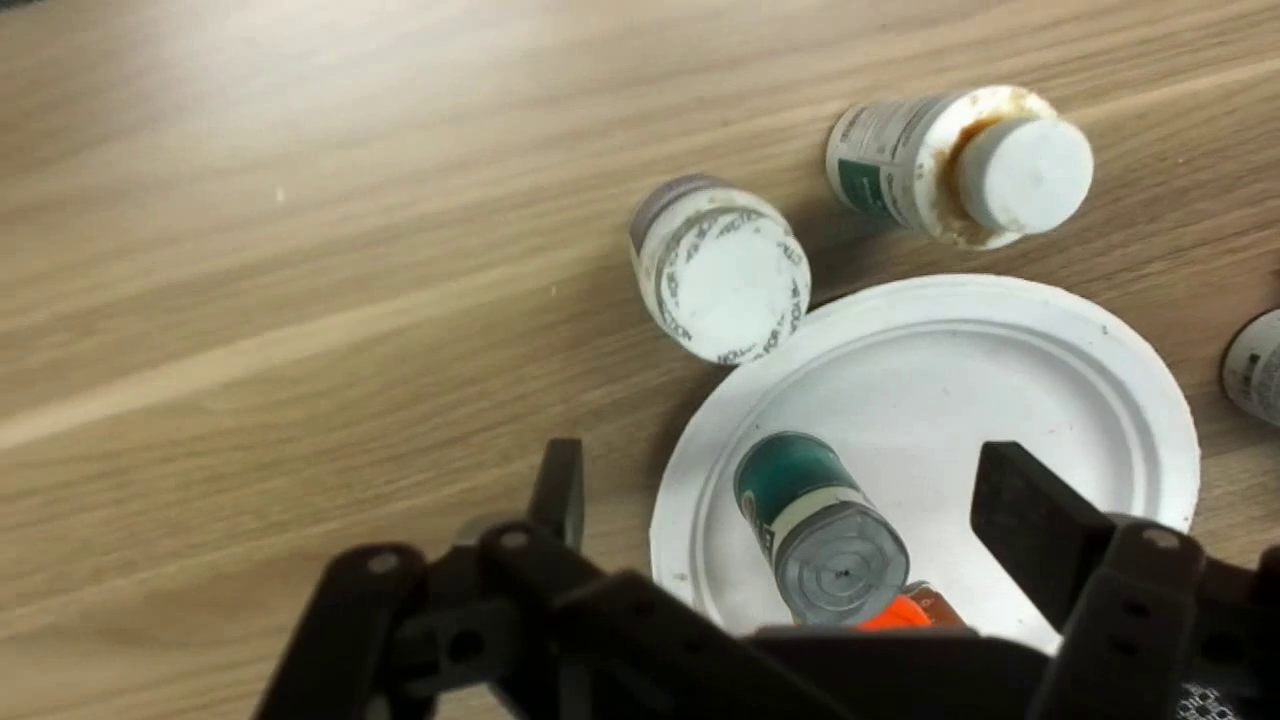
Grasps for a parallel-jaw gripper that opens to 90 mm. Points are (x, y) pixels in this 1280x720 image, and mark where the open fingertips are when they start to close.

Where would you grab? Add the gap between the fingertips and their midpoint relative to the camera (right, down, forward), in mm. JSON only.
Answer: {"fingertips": [[941, 293], [986, 32]], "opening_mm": 69, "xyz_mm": [87, -53, 200]}

